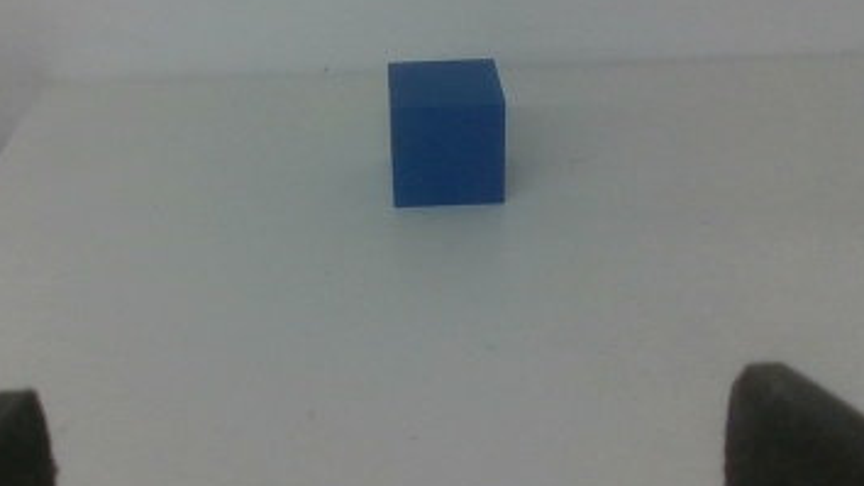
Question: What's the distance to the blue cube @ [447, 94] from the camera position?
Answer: About 491 millimeters.

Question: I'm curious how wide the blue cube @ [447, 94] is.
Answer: About 49 millimeters.

